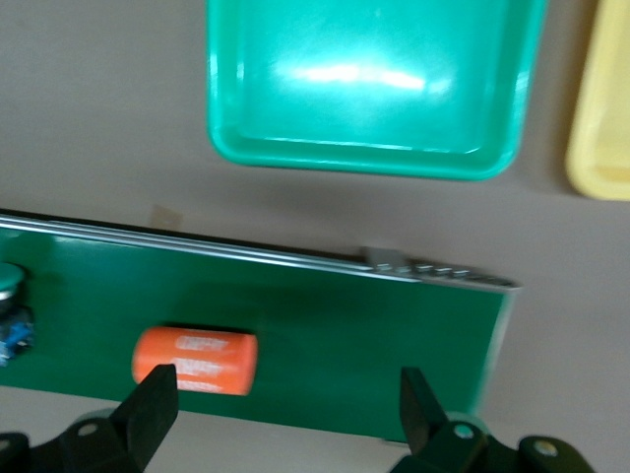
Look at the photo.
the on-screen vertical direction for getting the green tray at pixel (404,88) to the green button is down
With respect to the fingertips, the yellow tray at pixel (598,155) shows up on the right side of the frame.
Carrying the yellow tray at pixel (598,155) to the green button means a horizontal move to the left in the frame.
